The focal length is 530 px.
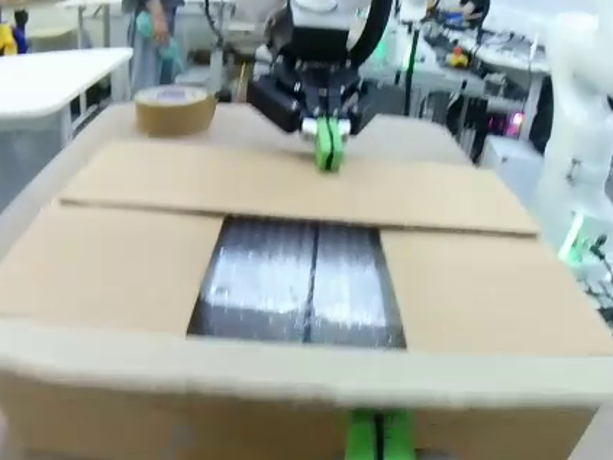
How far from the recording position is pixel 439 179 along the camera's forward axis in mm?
422

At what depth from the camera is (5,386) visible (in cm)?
25.4

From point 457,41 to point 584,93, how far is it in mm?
2115

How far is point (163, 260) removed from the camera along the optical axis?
0.292m

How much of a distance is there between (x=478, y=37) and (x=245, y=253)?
233.7cm

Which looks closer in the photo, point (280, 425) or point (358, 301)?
point (280, 425)

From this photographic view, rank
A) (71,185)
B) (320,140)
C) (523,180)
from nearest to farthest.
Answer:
(71,185), (320,140), (523,180)

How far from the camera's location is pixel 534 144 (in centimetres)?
218.8

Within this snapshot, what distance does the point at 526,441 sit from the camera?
0.886 feet

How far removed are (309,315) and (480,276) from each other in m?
0.107

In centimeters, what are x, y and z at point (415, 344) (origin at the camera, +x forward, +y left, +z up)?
(24.9, -5.3, -5.6)

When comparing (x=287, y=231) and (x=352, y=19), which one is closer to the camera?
(x=287, y=231)

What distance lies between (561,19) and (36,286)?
81.4 centimetres

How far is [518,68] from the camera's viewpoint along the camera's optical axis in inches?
81.59

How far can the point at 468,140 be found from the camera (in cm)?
227.8

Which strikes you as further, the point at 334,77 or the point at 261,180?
the point at 334,77

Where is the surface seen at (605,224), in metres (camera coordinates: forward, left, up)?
(0.780, -0.497, 0.017)

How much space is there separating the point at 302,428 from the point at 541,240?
218 millimetres

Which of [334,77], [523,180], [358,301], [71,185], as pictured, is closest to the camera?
[358,301]

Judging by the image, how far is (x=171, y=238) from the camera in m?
0.313

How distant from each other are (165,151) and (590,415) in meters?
0.371

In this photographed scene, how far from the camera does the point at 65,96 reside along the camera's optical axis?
0.979m

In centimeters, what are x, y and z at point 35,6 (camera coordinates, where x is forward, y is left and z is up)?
(323.2, 196.7, 164.3)
